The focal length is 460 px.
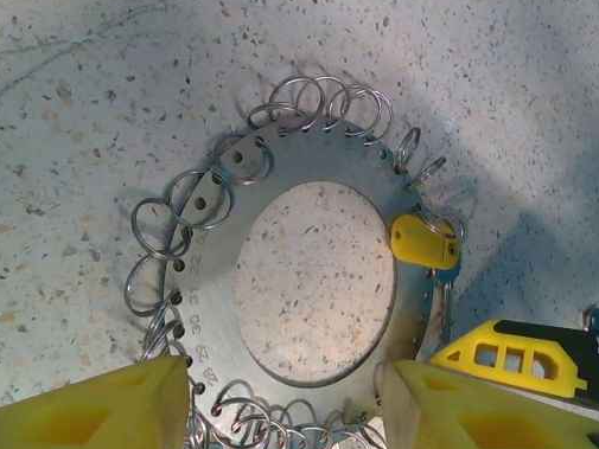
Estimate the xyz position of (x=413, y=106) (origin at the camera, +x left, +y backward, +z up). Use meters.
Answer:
(-0.056, -0.228, 0.058)

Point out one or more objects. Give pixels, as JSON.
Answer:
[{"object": "keyring", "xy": [308, 156]}]

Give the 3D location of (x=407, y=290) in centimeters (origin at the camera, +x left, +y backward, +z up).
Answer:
(-5.2, -22.8, -3.2)

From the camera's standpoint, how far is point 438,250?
0.23 meters

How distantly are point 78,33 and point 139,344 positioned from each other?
0.10m

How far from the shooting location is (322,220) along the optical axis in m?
0.20

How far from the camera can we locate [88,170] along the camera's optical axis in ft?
0.47

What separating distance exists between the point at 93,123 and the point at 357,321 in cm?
13.6

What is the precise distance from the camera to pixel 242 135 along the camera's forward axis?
6.91 inches

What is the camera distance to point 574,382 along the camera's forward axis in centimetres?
17.9

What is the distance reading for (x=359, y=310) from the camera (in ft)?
0.69

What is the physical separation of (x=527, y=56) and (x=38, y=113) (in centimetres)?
27.5

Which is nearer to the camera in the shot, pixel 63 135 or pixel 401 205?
pixel 63 135

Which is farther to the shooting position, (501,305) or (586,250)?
(586,250)

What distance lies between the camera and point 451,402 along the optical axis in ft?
0.24

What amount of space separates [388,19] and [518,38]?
0.11 metres

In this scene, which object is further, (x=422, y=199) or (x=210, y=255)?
(x=422, y=199)

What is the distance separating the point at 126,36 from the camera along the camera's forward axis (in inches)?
5.89
